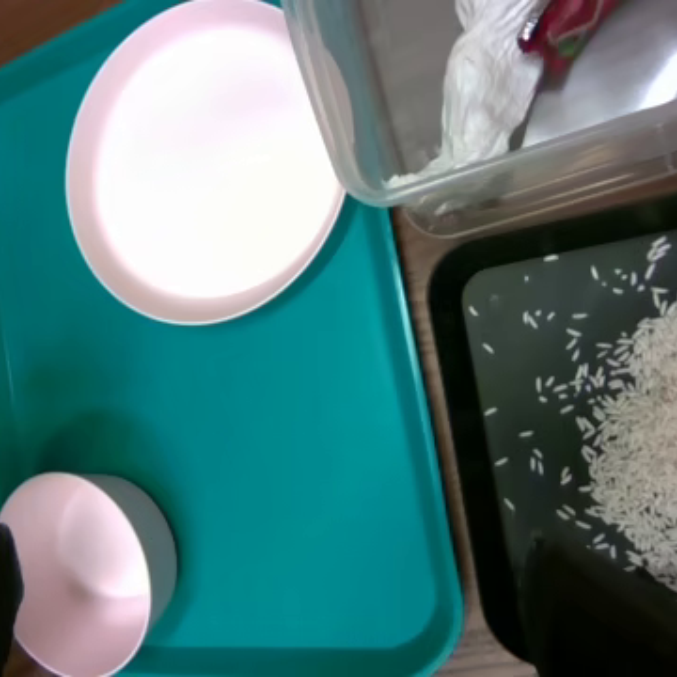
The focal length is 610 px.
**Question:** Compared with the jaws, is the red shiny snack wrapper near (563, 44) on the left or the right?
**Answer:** From what I can see, right.

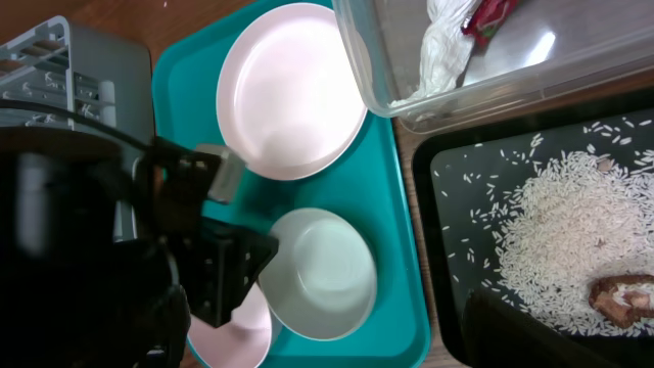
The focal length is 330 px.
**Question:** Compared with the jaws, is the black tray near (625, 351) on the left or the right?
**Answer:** From what I can see, right.

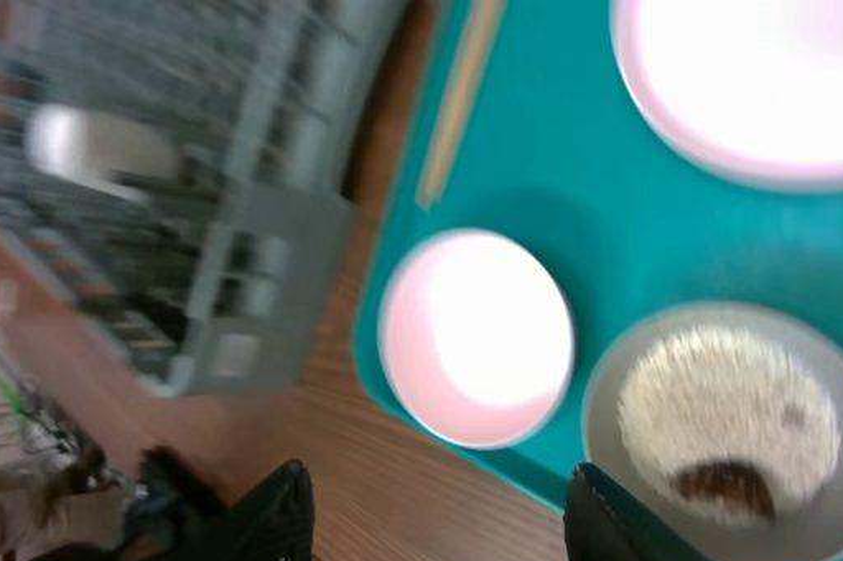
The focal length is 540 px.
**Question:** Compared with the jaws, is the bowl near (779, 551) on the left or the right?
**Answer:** From what I can see, right.

